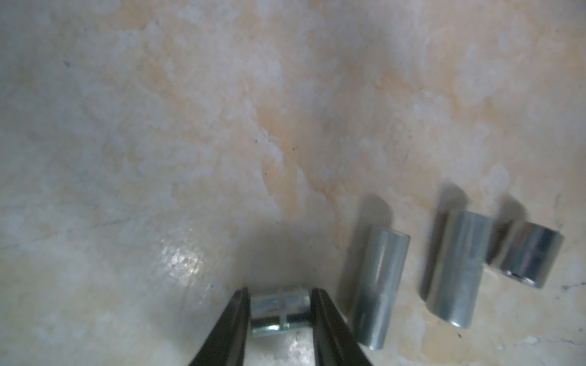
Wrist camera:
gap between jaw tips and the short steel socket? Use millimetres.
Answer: 9 mm.
